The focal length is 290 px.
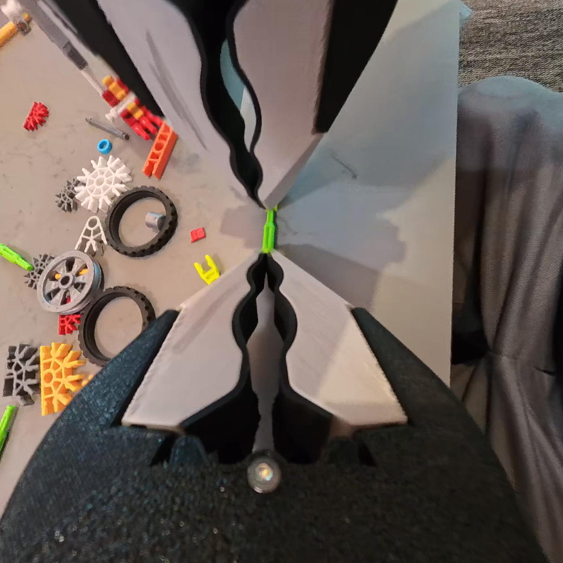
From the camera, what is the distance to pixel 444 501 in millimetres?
52

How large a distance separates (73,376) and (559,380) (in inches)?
11.24

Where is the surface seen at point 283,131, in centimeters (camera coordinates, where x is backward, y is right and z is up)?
(-10.2, 0.0, 5.1)

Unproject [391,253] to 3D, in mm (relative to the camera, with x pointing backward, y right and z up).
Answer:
(-148, 54, 14)

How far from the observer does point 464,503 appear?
52mm

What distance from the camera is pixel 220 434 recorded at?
69mm

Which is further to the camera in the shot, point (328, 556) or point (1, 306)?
point (1, 306)

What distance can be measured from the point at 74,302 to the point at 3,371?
0.216 feet

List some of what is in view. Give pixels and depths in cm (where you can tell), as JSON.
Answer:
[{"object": "grey wheel", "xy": [69, 282], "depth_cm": 16.7}, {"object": "small yellow clip", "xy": [211, 276]}, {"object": "short green rod", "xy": [268, 231], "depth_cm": 15.7}, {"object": "white snowflake connector", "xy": [104, 183], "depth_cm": 18.4}]

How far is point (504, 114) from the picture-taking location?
0.232 metres

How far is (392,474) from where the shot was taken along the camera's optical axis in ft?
0.180

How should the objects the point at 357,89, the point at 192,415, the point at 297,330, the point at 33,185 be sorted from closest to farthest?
1. the point at 192,415
2. the point at 297,330
3. the point at 357,89
4. the point at 33,185

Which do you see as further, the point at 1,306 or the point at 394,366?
the point at 1,306

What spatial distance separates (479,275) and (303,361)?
0.699 ft

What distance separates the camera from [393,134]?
164 millimetres

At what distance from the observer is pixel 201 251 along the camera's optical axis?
0.546ft

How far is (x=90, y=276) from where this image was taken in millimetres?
166

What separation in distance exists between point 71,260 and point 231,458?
0.487 ft
